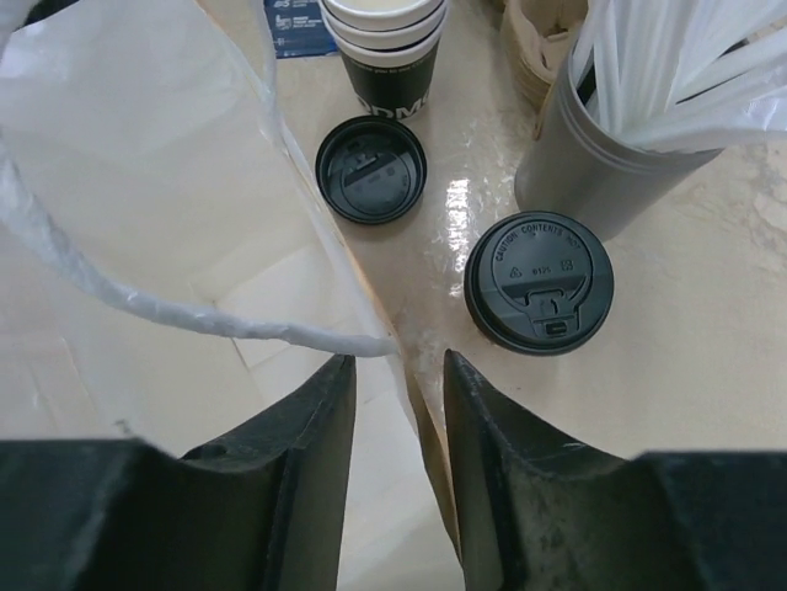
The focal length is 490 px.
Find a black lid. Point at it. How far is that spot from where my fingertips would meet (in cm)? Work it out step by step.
Where the fingertips would meet: at (398, 361), depth: about 14.9 cm
Black lid: at (539, 283), depth: about 28.6 cm
Ahead = object depth - fingertip depth = 28.6 - 14.9 = 13.7 cm
Right of the fingertips: about 8.2 cm
Down from the fingertips: about -2.9 cm
Straight-line distance = sqrt(ahead^2 + right^2 + down^2) = sqrt(13.7^2 + 8.2^2 + (-2.9)^2) = 16.2 cm
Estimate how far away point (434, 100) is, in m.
0.438
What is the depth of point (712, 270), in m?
0.401
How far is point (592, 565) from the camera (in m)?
0.039
